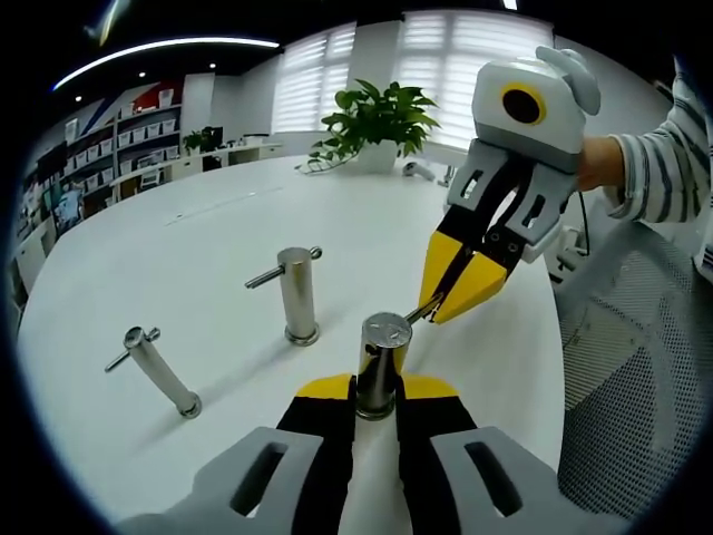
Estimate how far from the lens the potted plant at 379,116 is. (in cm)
From the lens, the potted plant at 379,116 is about 66 centimeters away.
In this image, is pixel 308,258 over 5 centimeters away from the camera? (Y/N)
Y
